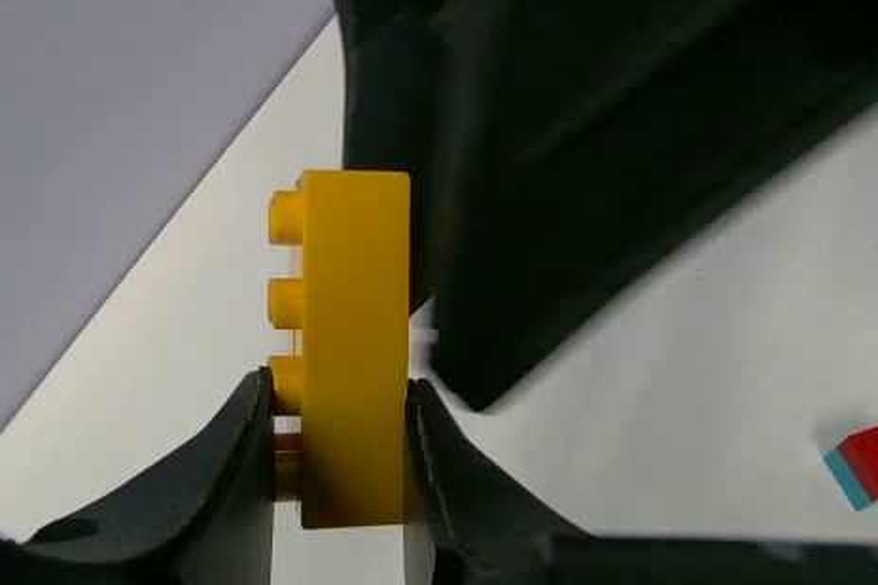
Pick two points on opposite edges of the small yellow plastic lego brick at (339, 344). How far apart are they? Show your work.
Actual size ≈ 6.2 cm
Edge pixels: (339, 171), (339, 525)
Size in the image = 525 - 171 = 354 px
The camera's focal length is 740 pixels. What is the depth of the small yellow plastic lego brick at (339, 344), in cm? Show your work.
Distance = focal length × actual size / size in the image = 740 × 6.2 / 354 = 13.0 cm
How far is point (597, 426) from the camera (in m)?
0.431
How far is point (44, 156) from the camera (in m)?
0.449
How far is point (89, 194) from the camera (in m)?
0.489
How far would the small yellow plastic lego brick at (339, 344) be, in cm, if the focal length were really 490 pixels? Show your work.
Distance = focal length × actual size / size in the image = 490 × 6.2 / 354 = 8.6 cm
